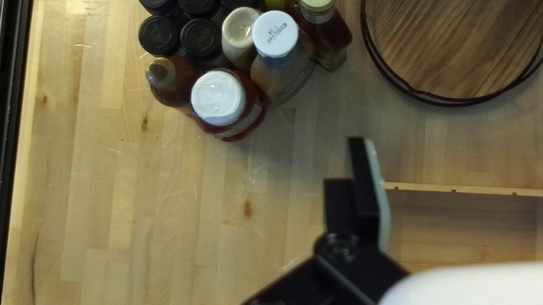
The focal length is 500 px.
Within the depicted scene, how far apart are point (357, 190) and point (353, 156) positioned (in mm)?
21

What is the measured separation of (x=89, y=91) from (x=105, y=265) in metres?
0.23

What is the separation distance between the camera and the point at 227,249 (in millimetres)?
642

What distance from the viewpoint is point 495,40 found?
1.970 ft

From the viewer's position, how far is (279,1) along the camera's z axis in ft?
1.81

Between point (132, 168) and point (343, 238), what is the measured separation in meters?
0.57

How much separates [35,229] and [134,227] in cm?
12.7

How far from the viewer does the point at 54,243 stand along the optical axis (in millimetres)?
661

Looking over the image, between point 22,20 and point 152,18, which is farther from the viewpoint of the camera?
point 22,20

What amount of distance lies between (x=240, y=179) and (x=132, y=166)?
140 millimetres

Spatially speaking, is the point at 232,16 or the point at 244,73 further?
the point at 244,73

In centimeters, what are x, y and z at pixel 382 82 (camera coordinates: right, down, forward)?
(14.5, -9.1, 63.5)

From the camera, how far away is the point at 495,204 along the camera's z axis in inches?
23.89

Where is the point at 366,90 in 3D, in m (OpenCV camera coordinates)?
(0.124, -0.081, 0.637)

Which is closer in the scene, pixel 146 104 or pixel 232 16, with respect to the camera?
pixel 232 16

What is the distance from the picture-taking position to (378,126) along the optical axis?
2.077 feet

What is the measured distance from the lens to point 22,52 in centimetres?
67.6

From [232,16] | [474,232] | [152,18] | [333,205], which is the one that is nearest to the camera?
[333,205]

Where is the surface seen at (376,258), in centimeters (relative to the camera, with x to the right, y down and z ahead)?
(2.3, 2.4, 10.9)

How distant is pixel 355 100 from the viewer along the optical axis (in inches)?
25.09

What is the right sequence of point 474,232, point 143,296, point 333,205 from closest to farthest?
point 333,205 < point 474,232 < point 143,296

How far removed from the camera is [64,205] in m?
0.66

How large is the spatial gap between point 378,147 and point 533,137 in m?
0.20
